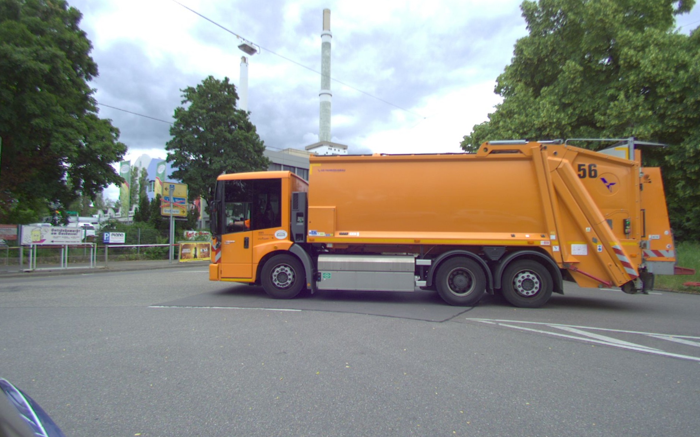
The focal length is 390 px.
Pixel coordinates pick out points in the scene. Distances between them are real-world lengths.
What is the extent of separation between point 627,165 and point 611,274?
7.01 ft

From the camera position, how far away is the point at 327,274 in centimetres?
853

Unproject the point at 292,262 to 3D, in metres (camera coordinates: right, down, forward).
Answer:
(-1.27, 0.93, 8.61)

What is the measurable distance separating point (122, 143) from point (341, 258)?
1481 centimetres

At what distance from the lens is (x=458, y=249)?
853cm

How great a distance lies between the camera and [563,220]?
26.1 ft

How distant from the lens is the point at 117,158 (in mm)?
19059

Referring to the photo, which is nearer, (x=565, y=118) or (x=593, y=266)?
(x=593, y=266)

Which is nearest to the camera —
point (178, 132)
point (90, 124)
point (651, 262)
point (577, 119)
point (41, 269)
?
point (651, 262)

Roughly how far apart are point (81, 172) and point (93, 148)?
2913 millimetres

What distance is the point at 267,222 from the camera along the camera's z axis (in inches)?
418

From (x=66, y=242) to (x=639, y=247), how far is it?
68.7ft

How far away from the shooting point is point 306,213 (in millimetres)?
8719

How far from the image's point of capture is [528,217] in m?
8.05

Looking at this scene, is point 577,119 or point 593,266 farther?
point 577,119

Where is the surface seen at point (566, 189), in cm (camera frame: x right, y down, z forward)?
(430, -56, 789)

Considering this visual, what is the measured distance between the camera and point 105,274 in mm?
14242

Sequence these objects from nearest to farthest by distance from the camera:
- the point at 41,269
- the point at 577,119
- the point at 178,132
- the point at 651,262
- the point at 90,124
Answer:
the point at 651,262, the point at 41,269, the point at 577,119, the point at 90,124, the point at 178,132

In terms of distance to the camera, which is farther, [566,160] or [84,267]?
[84,267]

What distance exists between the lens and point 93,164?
18010mm

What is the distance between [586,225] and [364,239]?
4.44m

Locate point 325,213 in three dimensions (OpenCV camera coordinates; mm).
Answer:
(-559, -106, 8836)

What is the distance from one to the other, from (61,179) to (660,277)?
2711 cm
